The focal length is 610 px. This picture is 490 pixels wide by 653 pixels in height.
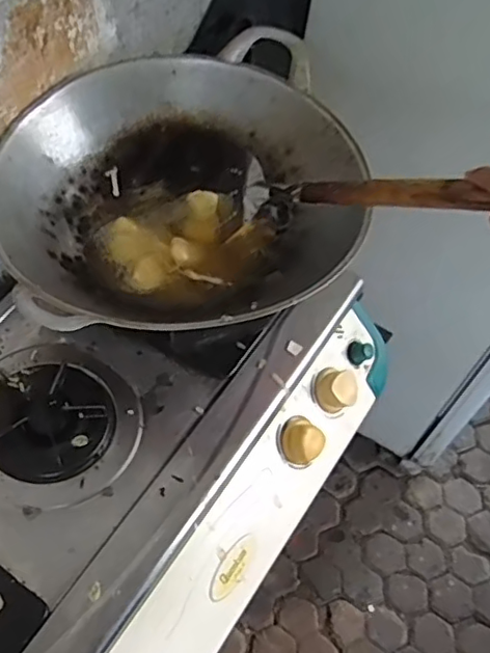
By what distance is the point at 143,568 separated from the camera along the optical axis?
53.0 cm

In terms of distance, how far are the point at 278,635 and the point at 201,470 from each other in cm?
89.6

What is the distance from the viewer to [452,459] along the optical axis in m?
1.62

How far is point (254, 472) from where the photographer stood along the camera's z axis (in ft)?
2.15

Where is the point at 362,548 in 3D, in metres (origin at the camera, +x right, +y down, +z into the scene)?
(0.279, 0.537, 1.449)

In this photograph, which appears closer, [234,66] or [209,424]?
[209,424]

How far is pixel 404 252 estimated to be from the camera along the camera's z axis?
1.28m

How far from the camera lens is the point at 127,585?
51.7cm

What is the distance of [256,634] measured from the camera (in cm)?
128.7

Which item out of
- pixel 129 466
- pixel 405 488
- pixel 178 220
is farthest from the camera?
pixel 405 488

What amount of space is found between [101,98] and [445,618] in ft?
4.23

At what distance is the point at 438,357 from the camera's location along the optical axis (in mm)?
1362

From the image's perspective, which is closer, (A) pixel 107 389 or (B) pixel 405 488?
(A) pixel 107 389

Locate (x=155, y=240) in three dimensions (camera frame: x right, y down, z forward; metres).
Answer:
(-0.101, -0.090, 0.681)

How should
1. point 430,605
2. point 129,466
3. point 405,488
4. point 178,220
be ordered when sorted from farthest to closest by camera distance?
point 405,488, point 430,605, point 178,220, point 129,466

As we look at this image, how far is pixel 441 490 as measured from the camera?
5.194 feet

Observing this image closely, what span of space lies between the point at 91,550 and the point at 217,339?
0.27 m

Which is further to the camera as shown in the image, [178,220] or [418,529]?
[418,529]

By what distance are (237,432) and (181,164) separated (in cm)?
33.4

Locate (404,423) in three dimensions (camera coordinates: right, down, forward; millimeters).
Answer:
(367, 237, 1489)

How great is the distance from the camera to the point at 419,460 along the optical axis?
1529 millimetres

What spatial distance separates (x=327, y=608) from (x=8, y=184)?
1.15m

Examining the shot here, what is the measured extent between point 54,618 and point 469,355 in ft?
3.46
